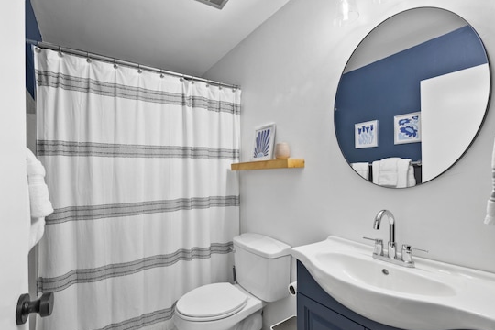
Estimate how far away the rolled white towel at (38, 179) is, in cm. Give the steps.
Edges: (27, 147), (34, 218)
Actual size: about 26.1 cm
Apparent size = sqrt((34 - 27)^2 + (218 - 147)^2) = 71 px
Focal length: about 240 px
Distance from the camera = focal length * actual size / apparent size = 240 * 26.1 / 71 = 88.2 cm
